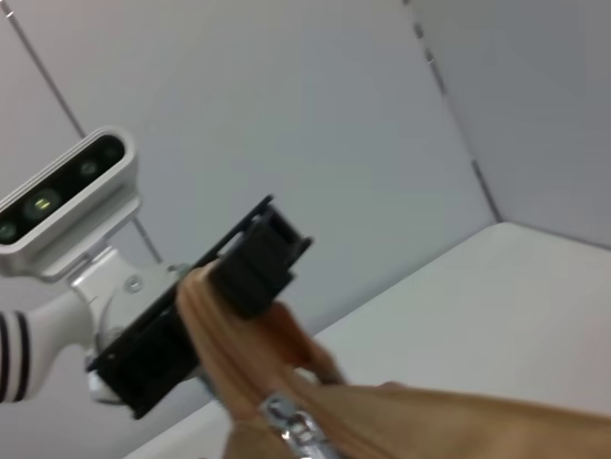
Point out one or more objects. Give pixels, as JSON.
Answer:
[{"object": "slider", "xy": [299, 439]}]

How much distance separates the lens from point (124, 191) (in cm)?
33.9

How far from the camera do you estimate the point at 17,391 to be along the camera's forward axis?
409 millimetres

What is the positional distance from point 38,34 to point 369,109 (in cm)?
37.9

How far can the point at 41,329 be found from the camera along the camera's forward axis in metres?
0.415

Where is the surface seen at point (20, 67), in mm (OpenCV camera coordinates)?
(-297, -170, 708)

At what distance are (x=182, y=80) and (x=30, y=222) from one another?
18.67 inches

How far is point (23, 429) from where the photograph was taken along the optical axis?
31.04 inches

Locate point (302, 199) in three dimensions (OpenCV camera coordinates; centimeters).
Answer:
(-0.4, -3.7, 82.0)

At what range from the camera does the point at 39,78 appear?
715mm

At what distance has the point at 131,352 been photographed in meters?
0.242

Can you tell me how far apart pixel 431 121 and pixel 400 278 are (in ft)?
0.673

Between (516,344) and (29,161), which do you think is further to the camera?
(29,161)

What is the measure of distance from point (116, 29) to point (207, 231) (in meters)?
0.244

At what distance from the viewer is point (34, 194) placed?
0.313 metres

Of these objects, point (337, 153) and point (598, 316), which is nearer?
point (598, 316)

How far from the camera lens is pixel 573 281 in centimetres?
65.7

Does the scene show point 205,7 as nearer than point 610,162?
No
